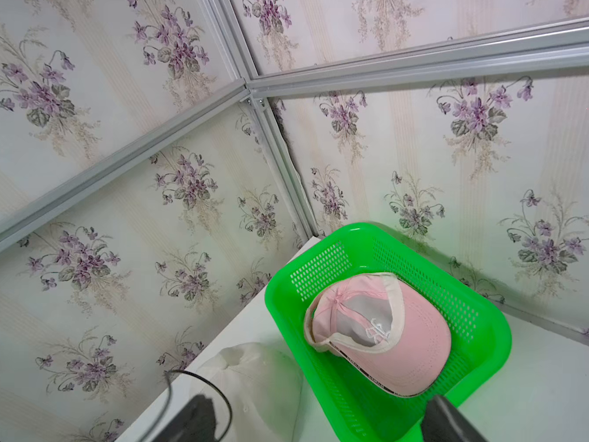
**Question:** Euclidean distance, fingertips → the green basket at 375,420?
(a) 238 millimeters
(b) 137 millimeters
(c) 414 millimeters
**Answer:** c

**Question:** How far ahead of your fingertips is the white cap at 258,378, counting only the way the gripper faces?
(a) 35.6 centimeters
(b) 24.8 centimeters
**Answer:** b

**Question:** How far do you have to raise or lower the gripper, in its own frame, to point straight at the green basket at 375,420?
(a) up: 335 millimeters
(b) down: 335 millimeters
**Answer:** b

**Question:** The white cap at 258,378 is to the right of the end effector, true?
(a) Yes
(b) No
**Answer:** b

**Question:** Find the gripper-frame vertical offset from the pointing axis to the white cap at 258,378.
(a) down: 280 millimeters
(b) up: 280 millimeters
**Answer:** a

